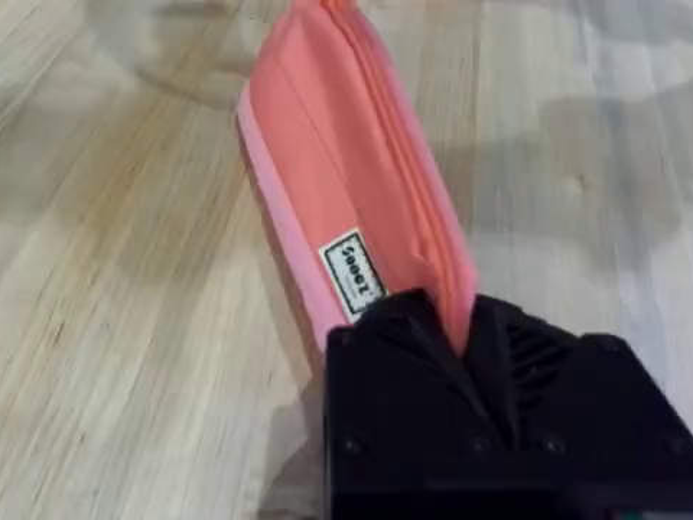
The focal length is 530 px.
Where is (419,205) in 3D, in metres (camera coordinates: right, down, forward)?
(0.026, -0.019, 0.191)

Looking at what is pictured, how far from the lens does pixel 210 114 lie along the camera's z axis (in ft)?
1.057

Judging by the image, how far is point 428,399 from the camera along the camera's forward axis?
13.9 centimetres

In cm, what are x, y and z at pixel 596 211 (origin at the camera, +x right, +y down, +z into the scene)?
(16.0, -3.1, 34.8)

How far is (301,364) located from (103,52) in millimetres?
242

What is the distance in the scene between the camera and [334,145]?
0.216 metres

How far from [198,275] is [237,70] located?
0.159 meters

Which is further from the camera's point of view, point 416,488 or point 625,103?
point 625,103

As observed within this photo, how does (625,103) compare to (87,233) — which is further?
(625,103)

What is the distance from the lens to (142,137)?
0.990 feet

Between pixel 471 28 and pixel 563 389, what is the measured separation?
362 mm

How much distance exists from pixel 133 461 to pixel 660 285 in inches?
12.06

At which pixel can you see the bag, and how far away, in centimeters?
(348, 159), 21.1 centimeters

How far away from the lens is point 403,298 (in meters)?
0.180

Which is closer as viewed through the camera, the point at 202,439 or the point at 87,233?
the point at 202,439

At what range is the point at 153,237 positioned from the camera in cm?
26.9

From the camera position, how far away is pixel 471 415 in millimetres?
134

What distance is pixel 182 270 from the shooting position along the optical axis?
262mm
